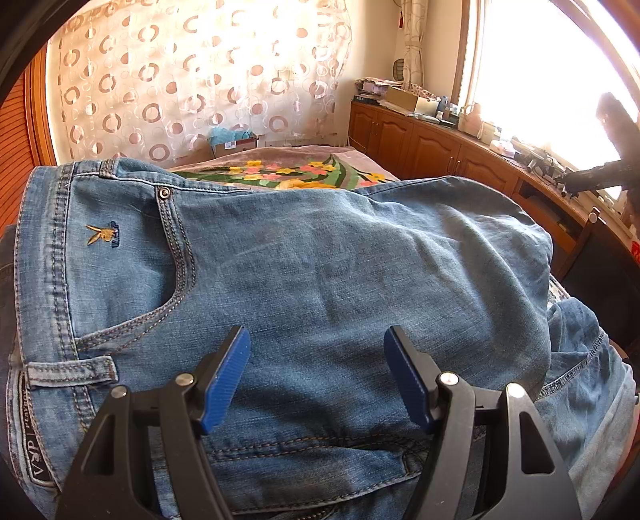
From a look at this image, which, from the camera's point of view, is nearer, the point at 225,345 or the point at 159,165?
the point at 225,345

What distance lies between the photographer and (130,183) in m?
0.13

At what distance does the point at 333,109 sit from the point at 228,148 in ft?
3.05

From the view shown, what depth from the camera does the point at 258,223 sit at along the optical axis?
7.02 inches

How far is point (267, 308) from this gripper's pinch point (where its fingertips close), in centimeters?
3.1

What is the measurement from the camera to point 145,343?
10.6 cm

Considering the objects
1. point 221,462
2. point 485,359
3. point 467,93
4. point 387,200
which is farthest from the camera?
point 467,93

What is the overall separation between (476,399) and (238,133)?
187.3cm

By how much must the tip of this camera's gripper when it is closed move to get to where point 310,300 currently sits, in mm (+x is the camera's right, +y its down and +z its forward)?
(-4, -14, 13)

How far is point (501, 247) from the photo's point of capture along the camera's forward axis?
0.21 metres

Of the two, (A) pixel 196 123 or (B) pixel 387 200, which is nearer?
(B) pixel 387 200

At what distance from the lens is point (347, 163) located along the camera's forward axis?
1.12m

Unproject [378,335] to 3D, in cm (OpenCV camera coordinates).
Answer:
(3.4, 4.0, 13.3)

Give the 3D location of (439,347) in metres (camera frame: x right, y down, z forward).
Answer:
(0.072, 0.048, 0.127)

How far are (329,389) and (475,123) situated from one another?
1.70 meters

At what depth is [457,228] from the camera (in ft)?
0.75

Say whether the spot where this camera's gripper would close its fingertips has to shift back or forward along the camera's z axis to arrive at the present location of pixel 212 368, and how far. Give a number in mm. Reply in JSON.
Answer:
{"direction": "back", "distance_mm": 54}

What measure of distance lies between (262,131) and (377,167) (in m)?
1.03

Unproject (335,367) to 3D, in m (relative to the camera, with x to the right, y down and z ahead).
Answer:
(0.009, 0.053, 0.121)

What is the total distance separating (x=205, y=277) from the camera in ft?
0.48

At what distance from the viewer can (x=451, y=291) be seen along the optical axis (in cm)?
15.6

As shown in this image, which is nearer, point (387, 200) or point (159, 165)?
point (387, 200)

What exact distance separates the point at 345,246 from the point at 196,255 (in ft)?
0.34

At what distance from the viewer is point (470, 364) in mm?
119

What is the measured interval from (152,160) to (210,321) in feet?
6.15

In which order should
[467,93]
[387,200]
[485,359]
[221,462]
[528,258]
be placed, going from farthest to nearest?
1. [467,93]
2. [387,200]
3. [528,258]
4. [485,359]
5. [221,462]

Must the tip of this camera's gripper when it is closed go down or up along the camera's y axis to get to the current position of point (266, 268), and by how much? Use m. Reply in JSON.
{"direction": "up", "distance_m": 0.033}
